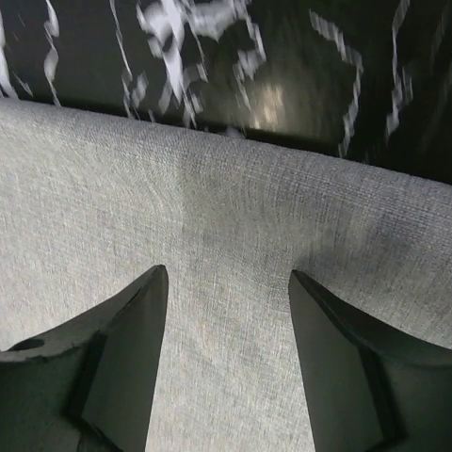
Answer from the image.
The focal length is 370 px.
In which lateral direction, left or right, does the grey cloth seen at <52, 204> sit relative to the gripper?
left

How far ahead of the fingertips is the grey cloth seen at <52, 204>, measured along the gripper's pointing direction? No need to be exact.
6 cm

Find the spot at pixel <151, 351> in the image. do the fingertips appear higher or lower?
higher

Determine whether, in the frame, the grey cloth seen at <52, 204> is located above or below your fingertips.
above

